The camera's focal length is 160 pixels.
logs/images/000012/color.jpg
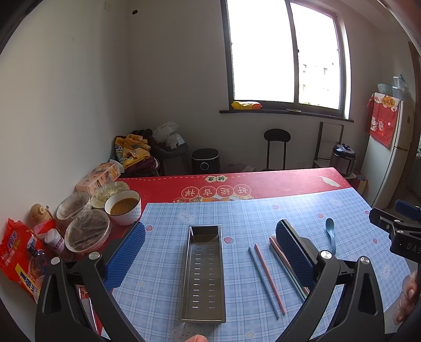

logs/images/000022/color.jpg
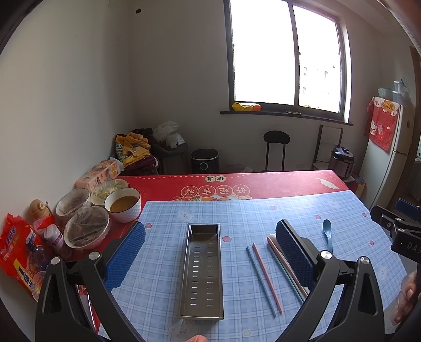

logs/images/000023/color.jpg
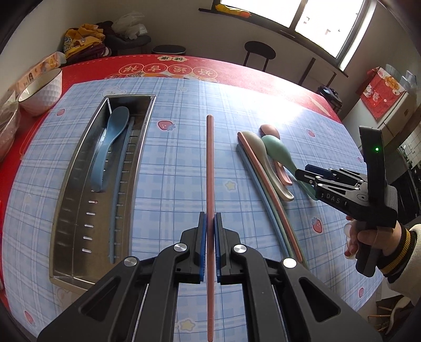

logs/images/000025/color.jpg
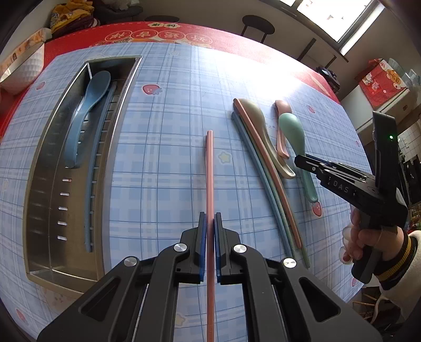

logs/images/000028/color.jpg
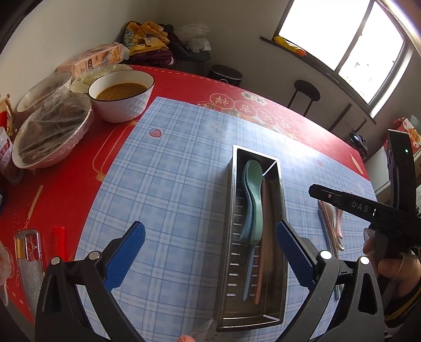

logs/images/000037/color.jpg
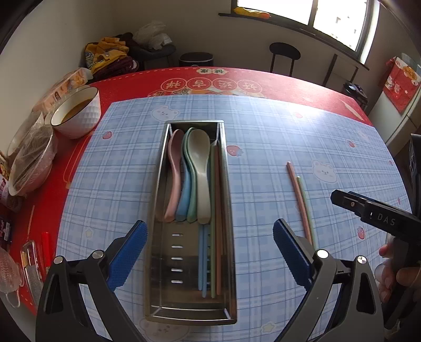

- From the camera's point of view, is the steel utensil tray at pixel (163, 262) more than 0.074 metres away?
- yes
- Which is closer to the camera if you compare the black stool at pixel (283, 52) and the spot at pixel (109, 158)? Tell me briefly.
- the spot at pixel (109, 158)
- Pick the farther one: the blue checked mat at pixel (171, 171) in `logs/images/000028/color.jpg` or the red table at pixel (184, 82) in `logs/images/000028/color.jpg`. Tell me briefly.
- Probably the red table.
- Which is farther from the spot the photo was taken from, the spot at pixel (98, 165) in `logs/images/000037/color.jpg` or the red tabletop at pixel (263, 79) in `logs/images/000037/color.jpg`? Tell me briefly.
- The red tabletop at pixel (263, 79) in `logs/images/000037/color.jpg`, it's more distant.
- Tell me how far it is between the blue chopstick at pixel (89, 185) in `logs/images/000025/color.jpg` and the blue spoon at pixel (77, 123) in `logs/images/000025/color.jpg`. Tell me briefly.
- Best guess: 0.075 metres.
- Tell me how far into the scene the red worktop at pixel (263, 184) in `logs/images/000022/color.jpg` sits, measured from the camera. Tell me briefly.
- 0.702 metres from the camera.
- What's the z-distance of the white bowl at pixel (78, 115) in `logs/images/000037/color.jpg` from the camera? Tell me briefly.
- The camera is 0.242 metres from the white bowl at pixel (78, 115) in `logs/images/000037/color.jpg`.
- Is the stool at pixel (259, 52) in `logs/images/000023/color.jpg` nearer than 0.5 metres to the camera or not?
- no
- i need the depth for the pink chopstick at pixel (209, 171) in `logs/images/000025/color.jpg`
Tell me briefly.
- 0.149 metres, roughly.
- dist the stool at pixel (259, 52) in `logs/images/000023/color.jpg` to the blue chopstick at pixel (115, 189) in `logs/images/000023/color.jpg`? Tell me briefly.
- Best guess: 1.289 metres.
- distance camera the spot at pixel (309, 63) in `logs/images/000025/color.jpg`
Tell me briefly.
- It's roughly 1.055 metres from the lens.
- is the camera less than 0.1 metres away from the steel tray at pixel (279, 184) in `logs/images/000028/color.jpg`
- no
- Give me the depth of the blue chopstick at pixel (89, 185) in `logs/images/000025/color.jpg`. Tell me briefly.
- 0.133 metres, roughly.
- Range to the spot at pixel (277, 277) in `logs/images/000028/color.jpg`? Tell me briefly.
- Somewhere near 0.184 metres.
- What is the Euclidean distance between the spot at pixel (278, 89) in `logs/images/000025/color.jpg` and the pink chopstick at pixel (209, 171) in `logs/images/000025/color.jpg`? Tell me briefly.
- About 0.286 metres.
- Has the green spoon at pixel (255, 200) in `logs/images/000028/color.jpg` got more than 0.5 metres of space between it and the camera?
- no
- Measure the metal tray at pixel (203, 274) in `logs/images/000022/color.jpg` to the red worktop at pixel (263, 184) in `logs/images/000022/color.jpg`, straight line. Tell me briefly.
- The distance is about 0.479 metres.
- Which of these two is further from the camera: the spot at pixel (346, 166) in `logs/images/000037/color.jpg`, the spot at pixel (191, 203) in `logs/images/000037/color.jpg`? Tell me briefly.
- The spot at pixel (346, 166) in `logs/images/000037/color.jpg`.
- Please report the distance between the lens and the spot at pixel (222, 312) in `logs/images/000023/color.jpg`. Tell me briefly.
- Depth: 0.134 metres.
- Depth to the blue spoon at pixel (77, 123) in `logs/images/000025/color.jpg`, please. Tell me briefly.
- That's 0.133 metres.
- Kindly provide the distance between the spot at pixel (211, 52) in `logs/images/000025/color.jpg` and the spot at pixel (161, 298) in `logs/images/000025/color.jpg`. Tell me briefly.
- Around 0.401 metres, point to point.
